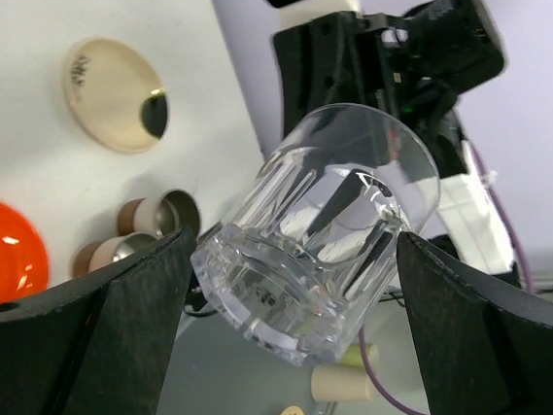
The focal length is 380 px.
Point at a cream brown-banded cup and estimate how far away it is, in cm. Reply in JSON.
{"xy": [176, 213], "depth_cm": 51.8}
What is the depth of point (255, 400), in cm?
67.8
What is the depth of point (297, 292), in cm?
11.9
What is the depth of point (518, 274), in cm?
44.5
